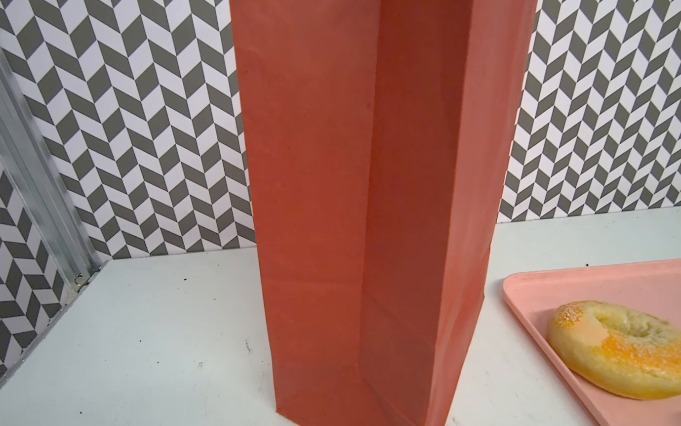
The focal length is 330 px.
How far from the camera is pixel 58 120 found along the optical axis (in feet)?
1.122

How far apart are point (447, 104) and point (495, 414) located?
0.218 meters

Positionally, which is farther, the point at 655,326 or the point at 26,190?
the point at 26,190

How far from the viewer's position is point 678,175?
21.14 inches

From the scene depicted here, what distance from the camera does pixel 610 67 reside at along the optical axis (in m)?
0.447

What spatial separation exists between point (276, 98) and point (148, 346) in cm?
23.3

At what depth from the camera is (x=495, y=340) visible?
294mm

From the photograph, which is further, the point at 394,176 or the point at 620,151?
the point at 620,151

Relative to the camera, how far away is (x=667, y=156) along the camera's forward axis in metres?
0.520

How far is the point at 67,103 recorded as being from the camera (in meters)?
0.338

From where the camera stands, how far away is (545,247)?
42.8cm

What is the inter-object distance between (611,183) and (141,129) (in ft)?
2.110

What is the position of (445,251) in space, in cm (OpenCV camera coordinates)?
(4.1, 1.5, 13.0)

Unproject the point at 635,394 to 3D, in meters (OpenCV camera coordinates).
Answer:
(0.211, 0.122, 0.233)

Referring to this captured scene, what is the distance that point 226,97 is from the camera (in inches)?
14.38

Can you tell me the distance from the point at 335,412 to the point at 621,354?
214 mm

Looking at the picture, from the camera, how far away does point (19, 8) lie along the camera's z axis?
0.305 meters

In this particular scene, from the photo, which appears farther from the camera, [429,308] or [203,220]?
[203,220]

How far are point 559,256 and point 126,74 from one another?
0.516 m

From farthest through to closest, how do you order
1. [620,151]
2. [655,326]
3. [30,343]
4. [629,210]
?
[629,210]
[620,151]
[30,343]
[655,326]

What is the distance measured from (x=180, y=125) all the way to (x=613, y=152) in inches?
22.78

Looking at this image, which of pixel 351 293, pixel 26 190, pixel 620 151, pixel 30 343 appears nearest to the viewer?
pixel 351 293

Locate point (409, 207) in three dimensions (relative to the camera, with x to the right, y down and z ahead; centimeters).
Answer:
(2.8, -0.1, 13.5)
